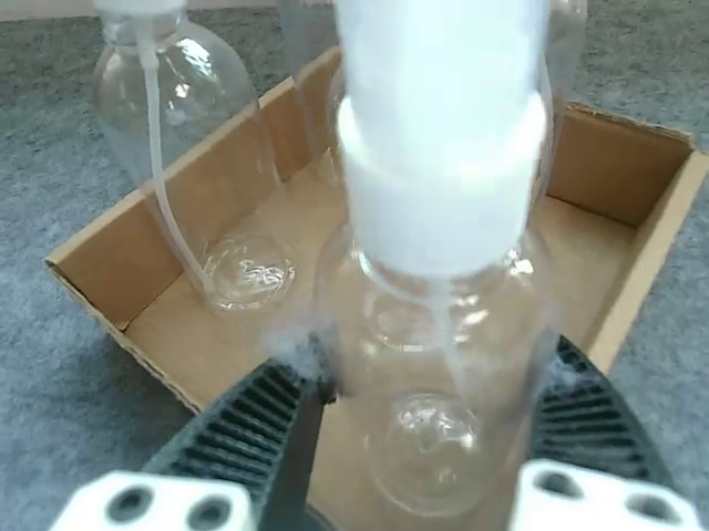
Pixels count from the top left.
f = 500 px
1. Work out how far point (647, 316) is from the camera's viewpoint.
16.7 centimetres.
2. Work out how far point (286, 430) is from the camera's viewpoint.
9.5 centimetres.
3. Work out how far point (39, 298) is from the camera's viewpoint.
20.2 centimetres.
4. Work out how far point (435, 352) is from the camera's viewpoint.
9.1 centimetres.
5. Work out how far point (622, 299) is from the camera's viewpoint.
12.4 centimetres.
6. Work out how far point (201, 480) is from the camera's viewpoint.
8.2 centimetres.
